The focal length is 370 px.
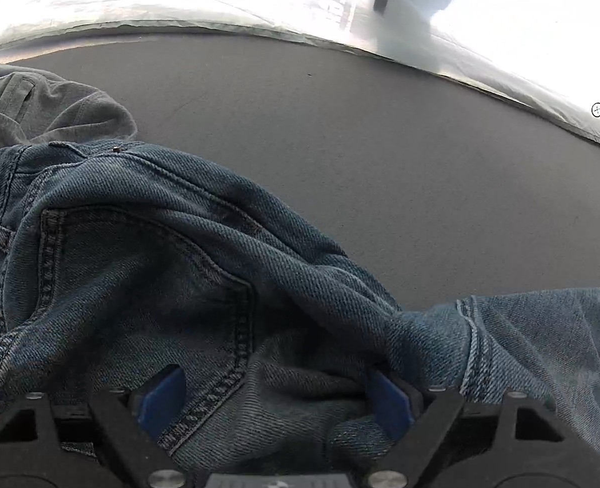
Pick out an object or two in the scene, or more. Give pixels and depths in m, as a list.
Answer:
- grey mat (378, 159): 0.306 m

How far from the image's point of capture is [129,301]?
14.9 cm

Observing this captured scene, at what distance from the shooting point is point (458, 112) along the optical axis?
0.386m

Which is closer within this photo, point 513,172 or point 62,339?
point 62,339

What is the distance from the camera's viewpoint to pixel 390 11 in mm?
382

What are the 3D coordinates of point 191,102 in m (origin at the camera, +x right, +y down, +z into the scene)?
(-0.099, -0.134, 0.322)

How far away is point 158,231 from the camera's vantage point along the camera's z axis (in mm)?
150

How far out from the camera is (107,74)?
1.137 feet

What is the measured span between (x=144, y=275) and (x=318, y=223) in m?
0.134

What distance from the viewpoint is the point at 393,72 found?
0.416 m

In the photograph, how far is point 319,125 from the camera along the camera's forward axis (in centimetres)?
32.3

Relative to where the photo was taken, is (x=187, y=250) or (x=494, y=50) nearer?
(x=187, y=250)

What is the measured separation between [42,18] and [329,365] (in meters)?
0.587

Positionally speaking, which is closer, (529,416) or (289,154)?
(529,416)

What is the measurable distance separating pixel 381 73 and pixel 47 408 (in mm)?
445

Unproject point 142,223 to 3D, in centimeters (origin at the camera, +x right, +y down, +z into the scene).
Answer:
(-6.6, -0.9, 14.9)

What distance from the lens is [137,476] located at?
5.5 centimetres

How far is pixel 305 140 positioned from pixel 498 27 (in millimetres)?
325
